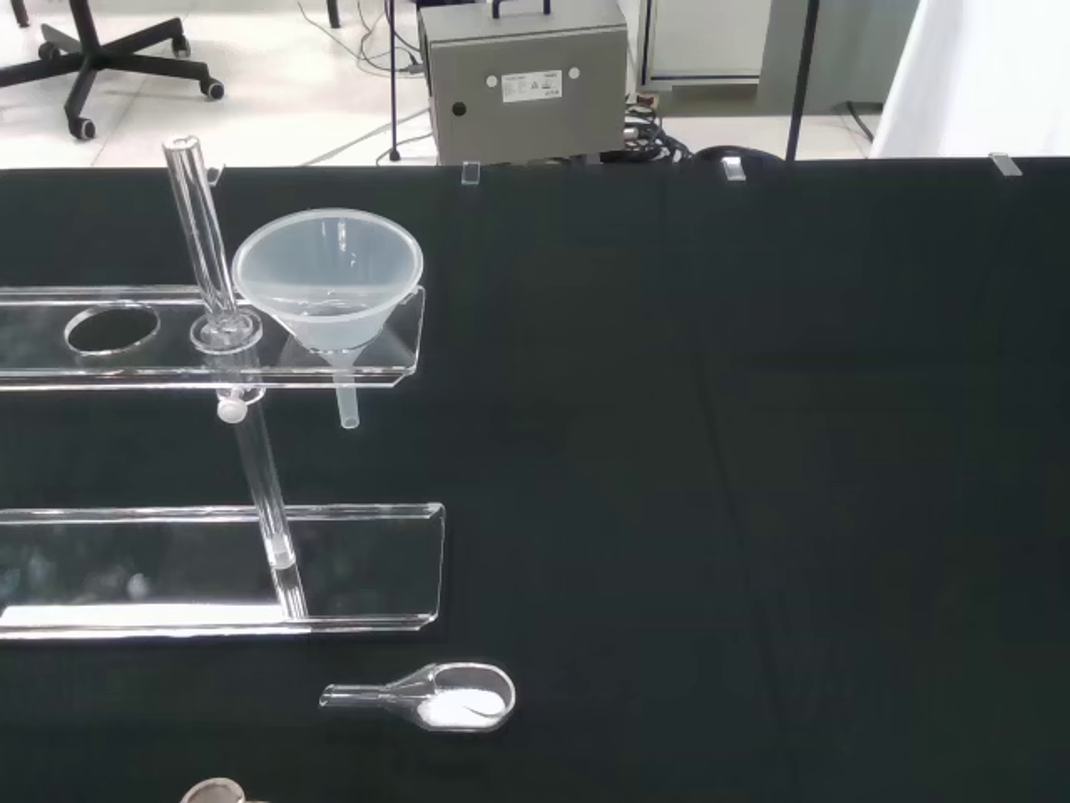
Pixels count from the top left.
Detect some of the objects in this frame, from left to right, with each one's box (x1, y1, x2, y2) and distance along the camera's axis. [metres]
1. black office chair base: [0, 0, 226, 141], 2.361 m
2. clear glass tube: [164, 136, 237, 325], 0.475 m
3. translucent plastic funnel: [234, 209, 423, 428], 0.536 m
4. clear glass tube: [234, 403, 306, 617], 0.567 m
5. clear glass scoop: [319, 662, 515, 733], 0.562 m
6. gray metal box: [420, 0, 629, 164], 1.705 m

